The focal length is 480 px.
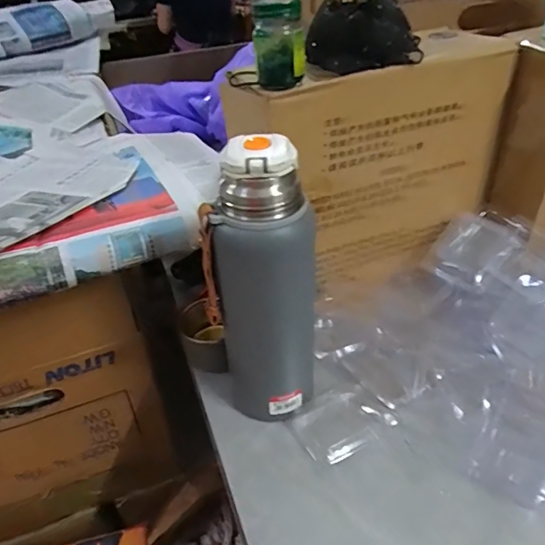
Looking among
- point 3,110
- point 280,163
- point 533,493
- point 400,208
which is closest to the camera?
point 280,163

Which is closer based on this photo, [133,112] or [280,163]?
[280,163]

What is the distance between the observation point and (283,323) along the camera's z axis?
42.1 centimetres

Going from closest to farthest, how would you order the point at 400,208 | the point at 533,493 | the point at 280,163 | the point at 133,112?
1. the point at 280,163
2. the point at 533,493
3. the point at 400,208
4. the point at 133,112

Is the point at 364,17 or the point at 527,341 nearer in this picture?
the point at 364,17

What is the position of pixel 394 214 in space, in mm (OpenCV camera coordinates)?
(140, -66, 553)

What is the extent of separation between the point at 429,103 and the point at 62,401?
1.801 feet

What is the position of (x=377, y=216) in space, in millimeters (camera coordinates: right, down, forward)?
(118, -63, 544)

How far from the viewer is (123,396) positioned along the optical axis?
637 mm

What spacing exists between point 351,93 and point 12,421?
1.798 ft

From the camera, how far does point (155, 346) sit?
609mm

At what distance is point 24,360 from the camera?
0.542 meters

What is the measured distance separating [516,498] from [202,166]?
1.436ft

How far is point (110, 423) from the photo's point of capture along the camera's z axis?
0.656 meters

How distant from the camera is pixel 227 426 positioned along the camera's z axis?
45.9cm

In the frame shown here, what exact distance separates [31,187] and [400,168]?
1.334 feet

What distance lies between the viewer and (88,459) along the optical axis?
0.680 meters

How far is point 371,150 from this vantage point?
0.487m

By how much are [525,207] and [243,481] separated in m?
0.427

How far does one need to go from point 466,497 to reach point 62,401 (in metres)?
0.468

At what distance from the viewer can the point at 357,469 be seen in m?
0.423

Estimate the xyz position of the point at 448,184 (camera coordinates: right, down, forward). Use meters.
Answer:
(0.203, -0.101, 0.560)

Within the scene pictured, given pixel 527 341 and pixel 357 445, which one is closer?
pixel 357 445
